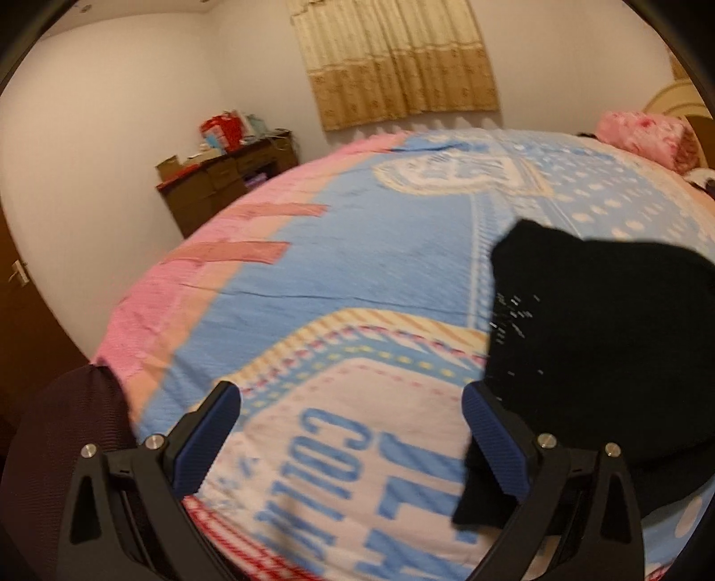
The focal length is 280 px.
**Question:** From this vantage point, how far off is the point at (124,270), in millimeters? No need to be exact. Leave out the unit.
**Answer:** 1459

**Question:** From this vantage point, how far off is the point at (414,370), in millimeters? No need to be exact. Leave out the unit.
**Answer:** 162

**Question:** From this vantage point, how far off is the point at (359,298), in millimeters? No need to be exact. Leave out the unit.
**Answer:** 222

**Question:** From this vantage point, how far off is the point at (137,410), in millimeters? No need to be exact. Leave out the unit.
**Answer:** 194

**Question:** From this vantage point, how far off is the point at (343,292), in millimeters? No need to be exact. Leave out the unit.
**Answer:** 234

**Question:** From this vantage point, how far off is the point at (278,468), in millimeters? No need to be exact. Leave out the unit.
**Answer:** 144

